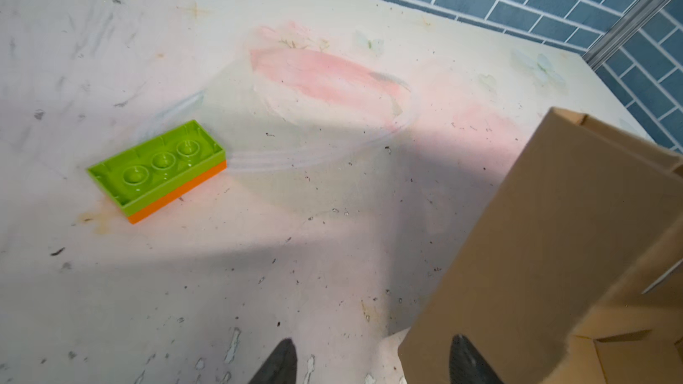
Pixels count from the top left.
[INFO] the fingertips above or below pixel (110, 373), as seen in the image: above
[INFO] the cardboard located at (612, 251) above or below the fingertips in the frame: above
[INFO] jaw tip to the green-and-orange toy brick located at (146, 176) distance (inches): 6.5
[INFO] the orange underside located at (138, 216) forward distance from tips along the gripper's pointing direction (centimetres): 8.5
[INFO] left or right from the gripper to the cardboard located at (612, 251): right
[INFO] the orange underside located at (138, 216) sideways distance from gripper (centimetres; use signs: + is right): -13.8
